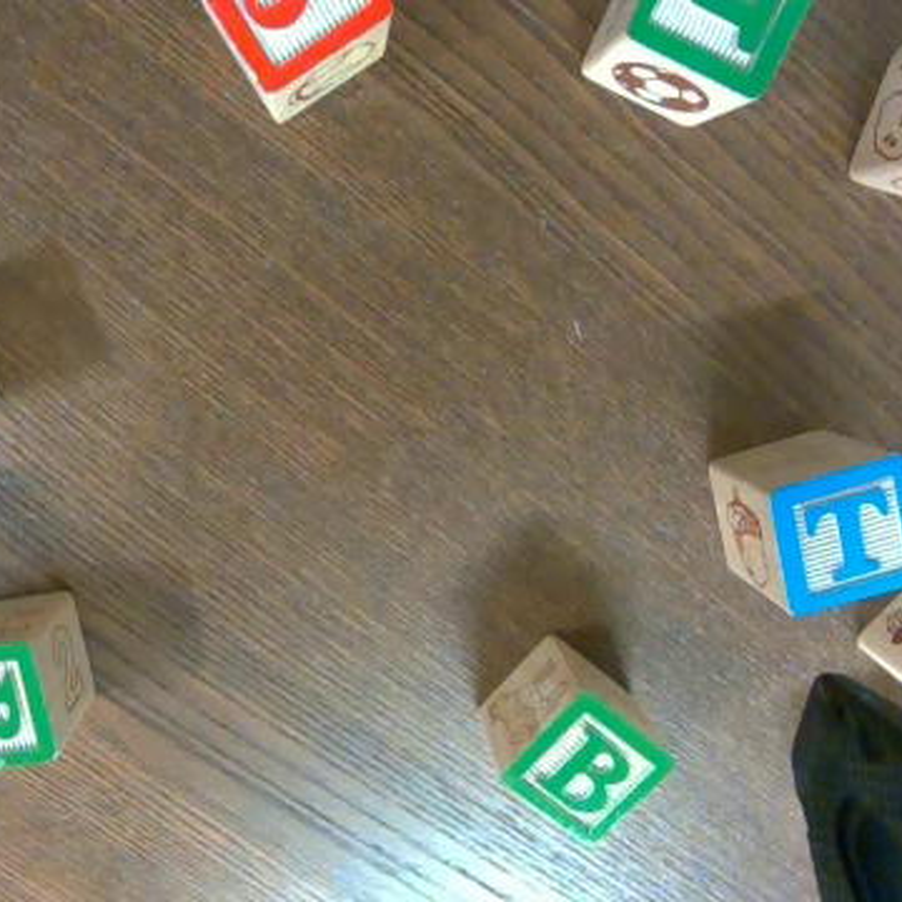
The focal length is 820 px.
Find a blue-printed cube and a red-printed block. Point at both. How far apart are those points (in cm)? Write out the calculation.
Blue-printed cube: at (815, 509), depth ~ 17.5 cm
Red-printed block: at (304, 41), depth ~ 15.6 cm
Offset in the image plane ~ 14.3 cm
Depth offset = 17.5 - 15.6 = 1.9 cm
Straight-line distance = sqrt(offset in the image plane**2 + depth offset**2) = sqrt(14.3**2 + 1.9**2) = 14.4 cm
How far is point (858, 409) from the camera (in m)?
0.202
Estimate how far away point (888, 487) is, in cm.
17.4
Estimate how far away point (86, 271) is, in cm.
19.5
